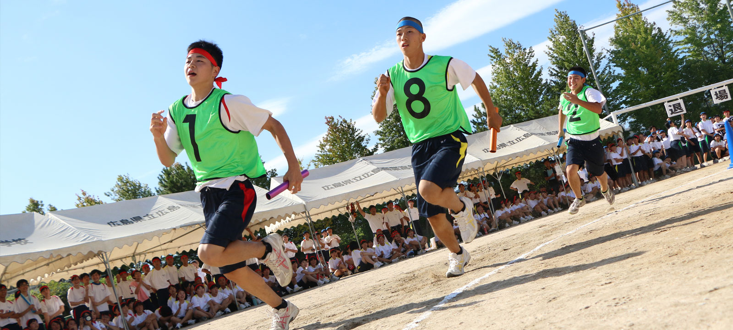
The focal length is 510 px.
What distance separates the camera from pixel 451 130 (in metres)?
4.94

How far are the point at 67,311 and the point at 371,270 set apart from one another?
11.0 metres

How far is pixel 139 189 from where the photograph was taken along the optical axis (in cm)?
4000

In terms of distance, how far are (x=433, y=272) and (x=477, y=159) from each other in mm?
10525

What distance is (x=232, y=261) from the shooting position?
3.78 meters

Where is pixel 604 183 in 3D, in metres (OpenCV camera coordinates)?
(3.80, 0.29, 8.14)

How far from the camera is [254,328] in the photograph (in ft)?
17.3

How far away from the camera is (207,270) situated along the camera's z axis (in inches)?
510

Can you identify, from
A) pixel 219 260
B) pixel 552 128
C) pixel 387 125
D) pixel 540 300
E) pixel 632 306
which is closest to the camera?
pixel 632 306

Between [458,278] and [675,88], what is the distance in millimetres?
44365

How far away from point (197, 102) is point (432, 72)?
2218 mm

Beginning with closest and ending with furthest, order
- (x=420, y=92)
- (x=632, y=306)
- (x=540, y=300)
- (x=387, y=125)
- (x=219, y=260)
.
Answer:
(x=632, y=306) < (x=540, y=300) < (x=219, y=260) < (x=420, y=92) < (x=387, y=125)

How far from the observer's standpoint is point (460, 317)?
9.62 ft

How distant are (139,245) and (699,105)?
44.3 m

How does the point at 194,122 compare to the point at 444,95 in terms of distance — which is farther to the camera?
the point at 444,95

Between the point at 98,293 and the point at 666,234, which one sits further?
the point at 98,293

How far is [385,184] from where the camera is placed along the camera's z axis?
14.1 meters

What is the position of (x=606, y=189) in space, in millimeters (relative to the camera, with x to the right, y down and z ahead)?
(3882, 396, 8227)

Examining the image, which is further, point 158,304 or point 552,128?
point 552,128

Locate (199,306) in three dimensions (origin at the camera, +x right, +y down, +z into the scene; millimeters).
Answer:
(-3715, 3144, 11328)

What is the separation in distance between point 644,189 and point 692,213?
8.52m

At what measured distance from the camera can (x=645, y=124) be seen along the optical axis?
3981cm

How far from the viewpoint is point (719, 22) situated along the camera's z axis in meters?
48.0
